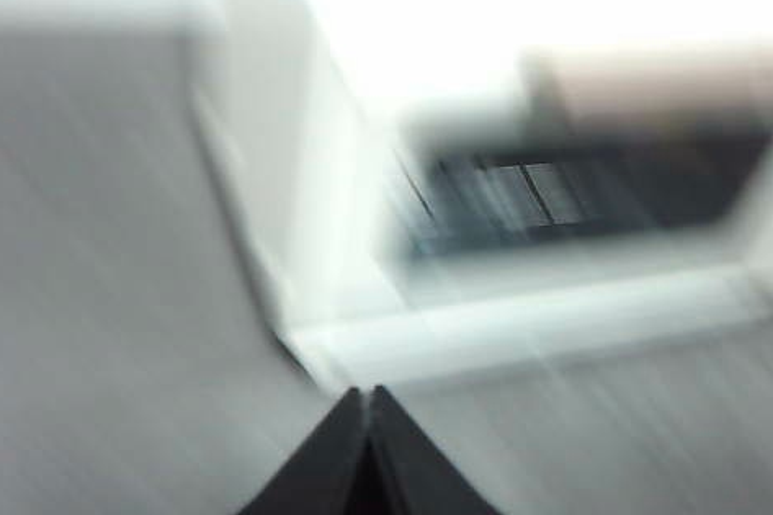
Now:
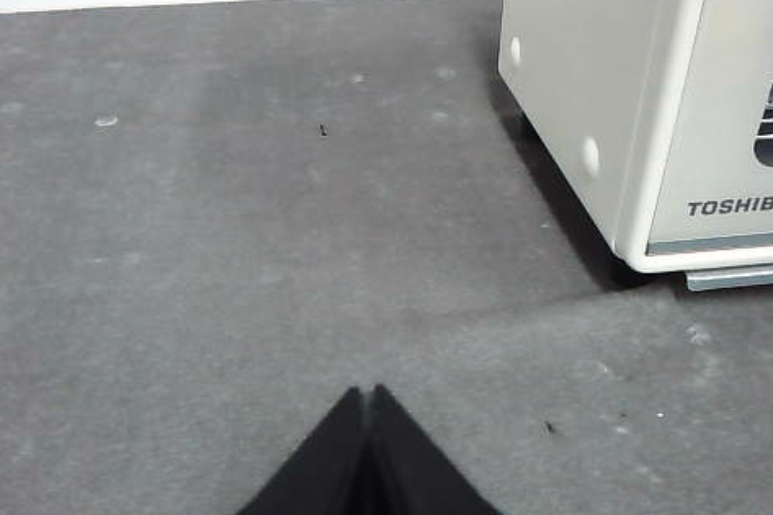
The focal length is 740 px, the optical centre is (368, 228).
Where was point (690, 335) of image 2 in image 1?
hidden
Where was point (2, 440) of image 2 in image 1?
out of view
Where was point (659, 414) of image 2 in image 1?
hidden
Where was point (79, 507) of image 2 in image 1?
out of view
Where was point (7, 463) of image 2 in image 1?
out of view
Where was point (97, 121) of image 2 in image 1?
out of view
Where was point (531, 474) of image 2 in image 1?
out of view
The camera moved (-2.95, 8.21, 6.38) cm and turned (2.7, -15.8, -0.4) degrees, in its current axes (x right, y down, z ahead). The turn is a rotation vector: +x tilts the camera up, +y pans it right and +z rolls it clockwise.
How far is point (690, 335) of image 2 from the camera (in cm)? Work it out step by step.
Match in image 1: hidden, so can't triangulate
Depth ~ 30.7 cm
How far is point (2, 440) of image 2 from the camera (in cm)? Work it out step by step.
Match in image 1: out of view, so can't triangulate
Depth ~ 26.8 cm
